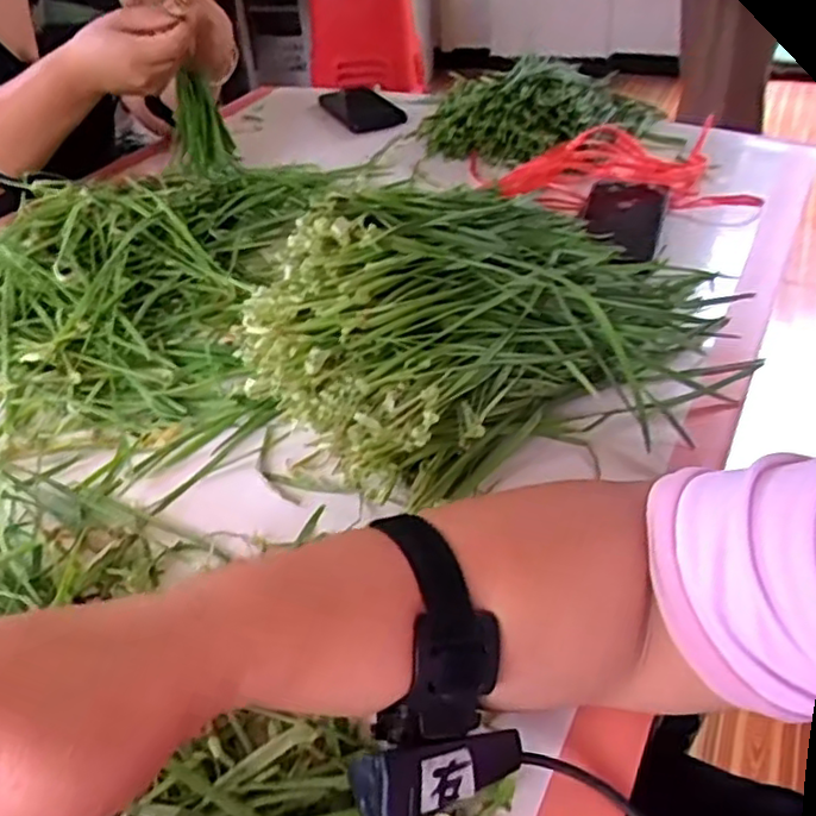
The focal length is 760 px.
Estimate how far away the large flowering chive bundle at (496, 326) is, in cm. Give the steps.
Edge pixels: (250, 392), (715, 273)
Actual size: about 33.8 cm
Size in pixels = sqrt((715 - 250)^2 + (392 - 273)^2) = 480 px
Depth = focal length * actual size / size in pixels = 760 * 33.8 / 480 = 53.5 cm
